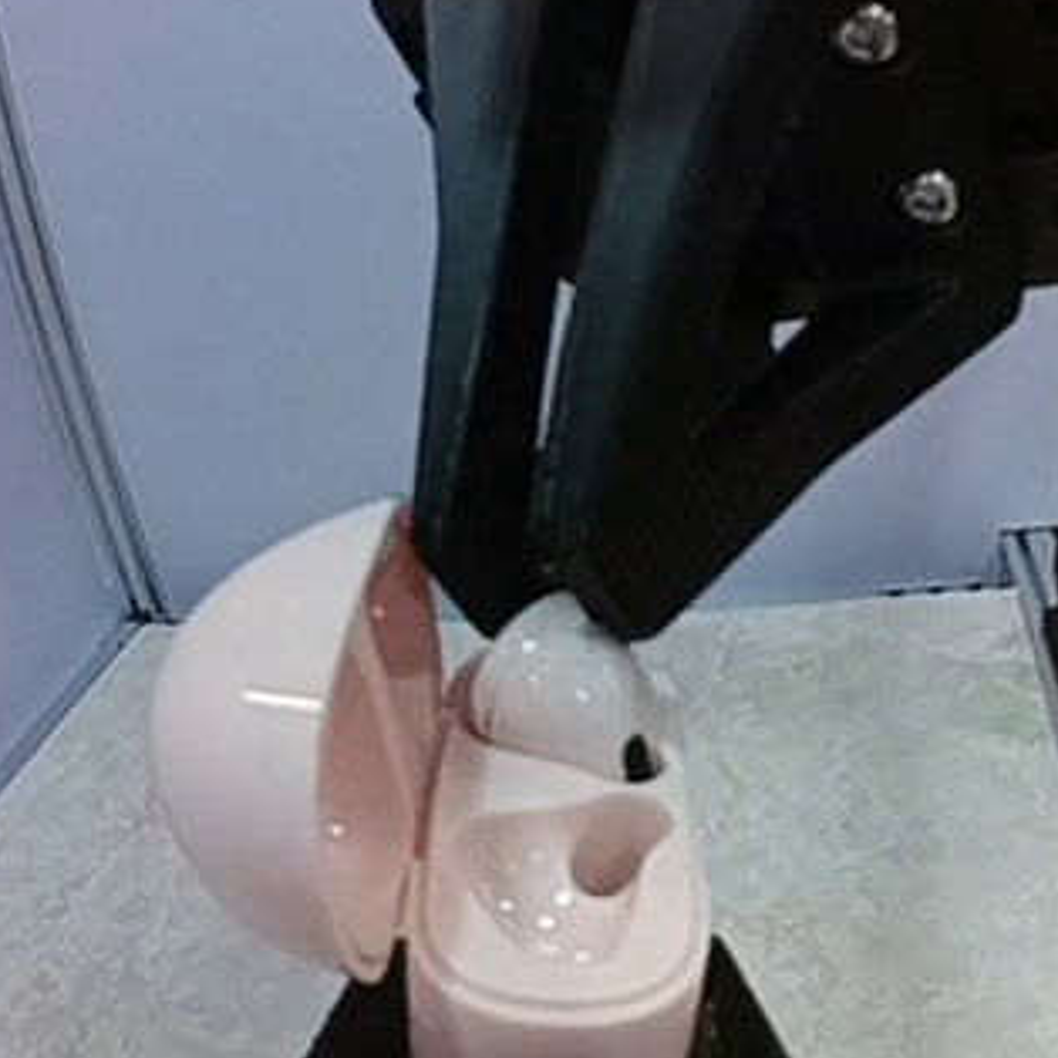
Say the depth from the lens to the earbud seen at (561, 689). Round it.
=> 9 cm.
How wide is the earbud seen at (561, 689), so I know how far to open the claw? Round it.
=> 1 cm.
